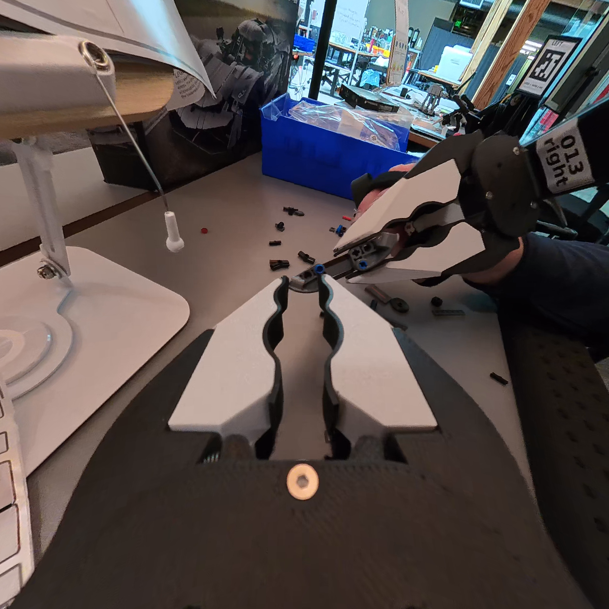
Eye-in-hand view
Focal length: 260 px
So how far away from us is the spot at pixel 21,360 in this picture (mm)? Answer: 177 mm
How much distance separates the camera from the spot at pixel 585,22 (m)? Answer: 3.959 m
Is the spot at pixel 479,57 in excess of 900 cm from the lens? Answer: no
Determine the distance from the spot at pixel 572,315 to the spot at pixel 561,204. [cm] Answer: 195.0 cm
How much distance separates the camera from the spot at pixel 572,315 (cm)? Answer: 30.4 cm
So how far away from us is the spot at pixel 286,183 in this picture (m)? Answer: 0.488 m
